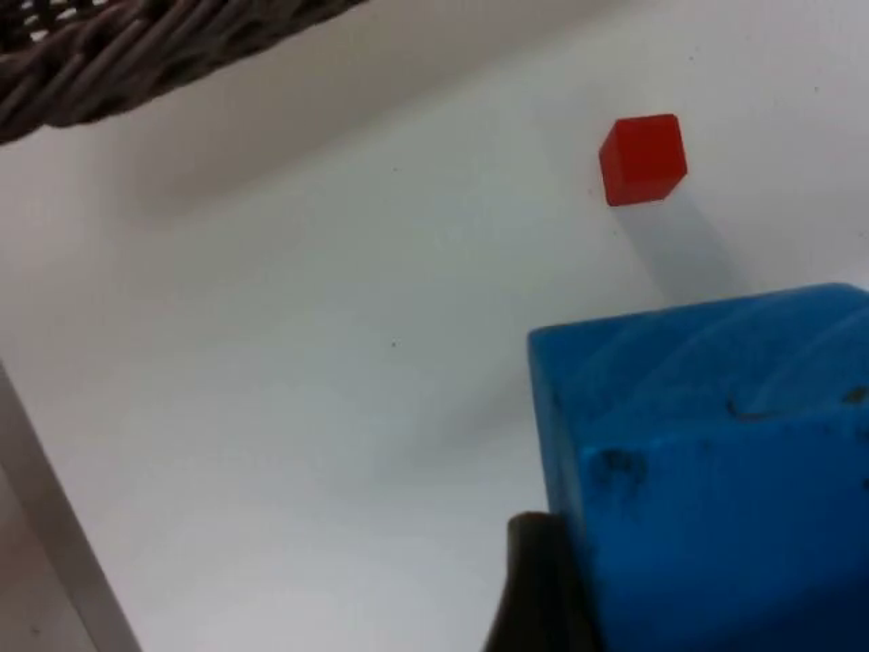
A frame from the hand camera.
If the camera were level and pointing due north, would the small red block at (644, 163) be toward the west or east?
east

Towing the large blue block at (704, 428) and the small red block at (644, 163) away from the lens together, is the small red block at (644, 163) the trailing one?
no

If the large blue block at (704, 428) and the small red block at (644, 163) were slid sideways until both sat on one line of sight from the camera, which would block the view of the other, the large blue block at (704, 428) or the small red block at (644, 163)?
the large blue block

